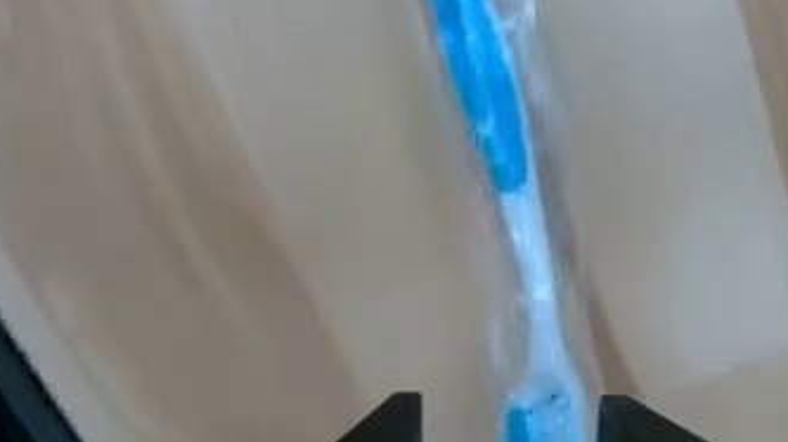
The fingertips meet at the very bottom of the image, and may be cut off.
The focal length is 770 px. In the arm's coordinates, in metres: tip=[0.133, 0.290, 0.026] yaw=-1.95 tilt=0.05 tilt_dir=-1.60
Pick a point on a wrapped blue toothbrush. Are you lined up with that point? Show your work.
Wrapped blue toothbrush: pixel (493, 147)
Spot straight below the gripper: (485, 323)
Offset right in the image ≈ 0.001 m
Offset up in the image ≈ 0.034 m
Image right, in the arm's axes = (cos(yaw), sin(yaw)) = (cos(-1.95), sin(-1.95)) = (-0.370, -0.929)
Image up, in the arm's axes = (-sin(yaw), cos(yaw)) = (0.929, -0.370)
Move = offset right · image right + offset up · image up = 0.001 · (-0.370, -0.929) + 0.034 · (0.929, -0.370) = (0.031, -0.014) m
Goal = tip + move = (0.133, 0.290) + (0.031, -0.014) = (0.164, 0.276) m
Length of the move = √(0.031² + (-0.014)²) = 0.034 m
Lined up (within 0.02 m)? 0.034 ≥ 0.02, so no
